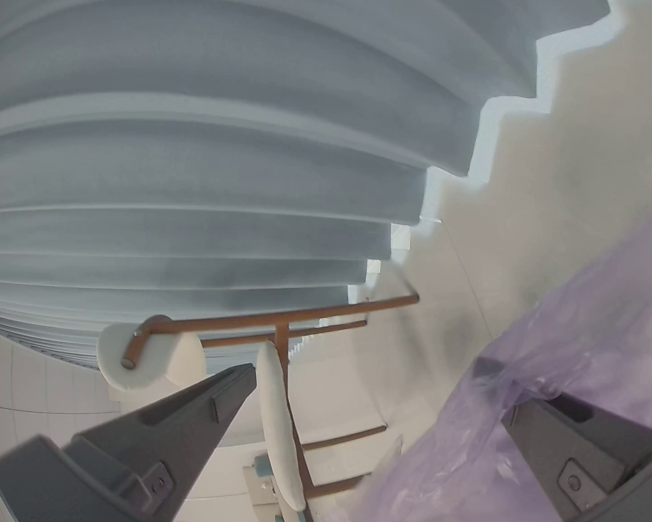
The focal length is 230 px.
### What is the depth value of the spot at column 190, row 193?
398 millimetres.

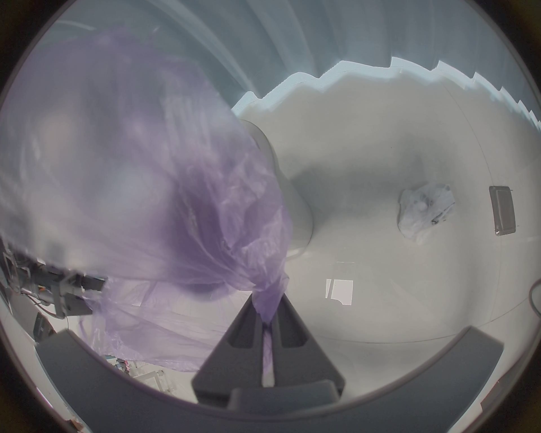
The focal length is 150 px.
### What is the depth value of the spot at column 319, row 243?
314 millimetres.

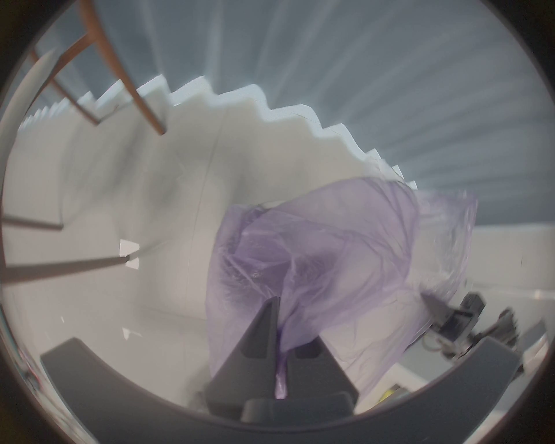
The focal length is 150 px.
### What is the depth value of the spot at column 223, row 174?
426 millimetres.

